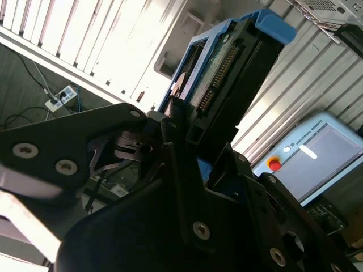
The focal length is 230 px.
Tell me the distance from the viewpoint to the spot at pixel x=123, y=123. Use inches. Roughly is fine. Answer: about 4 in
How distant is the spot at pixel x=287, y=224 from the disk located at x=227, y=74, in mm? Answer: about 78 mm
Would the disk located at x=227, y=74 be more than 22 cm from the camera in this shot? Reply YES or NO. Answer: NO
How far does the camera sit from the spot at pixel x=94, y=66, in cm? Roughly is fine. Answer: about 51 cm
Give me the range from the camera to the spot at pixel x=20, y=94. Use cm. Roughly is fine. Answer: about 145 cm
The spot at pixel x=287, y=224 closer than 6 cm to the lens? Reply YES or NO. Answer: NO
